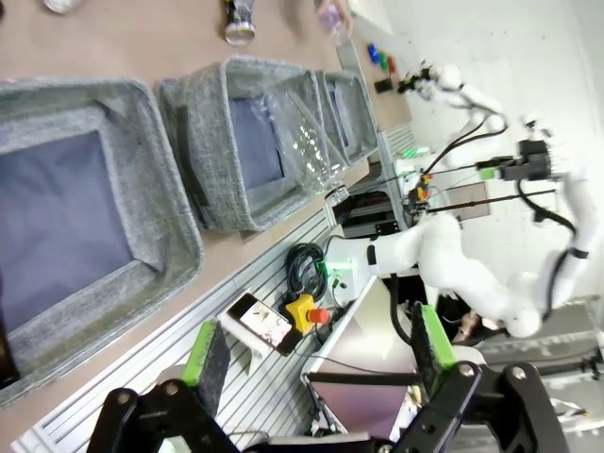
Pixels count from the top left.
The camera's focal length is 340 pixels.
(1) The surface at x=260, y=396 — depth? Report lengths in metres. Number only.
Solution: 0.703
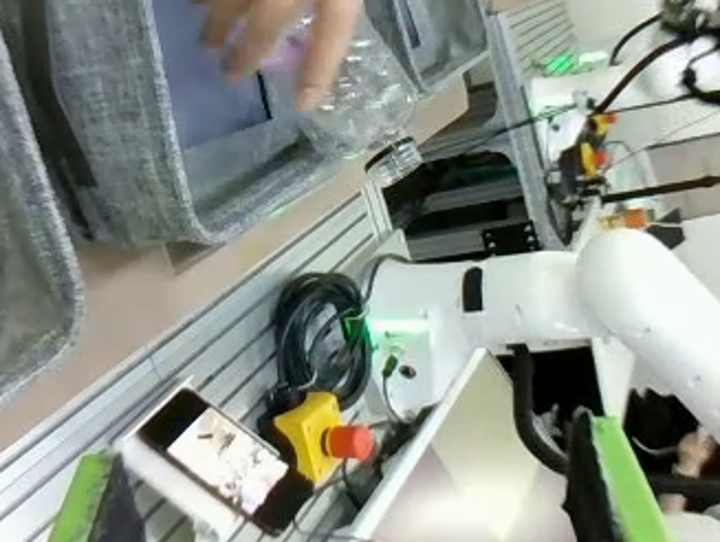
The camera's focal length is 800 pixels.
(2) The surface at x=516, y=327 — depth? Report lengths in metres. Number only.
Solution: 0.944
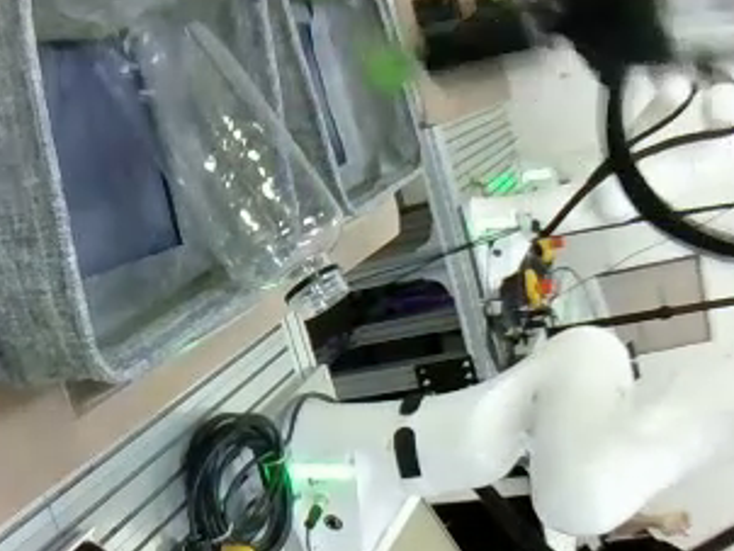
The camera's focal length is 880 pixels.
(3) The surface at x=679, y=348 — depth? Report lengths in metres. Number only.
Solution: 3.151
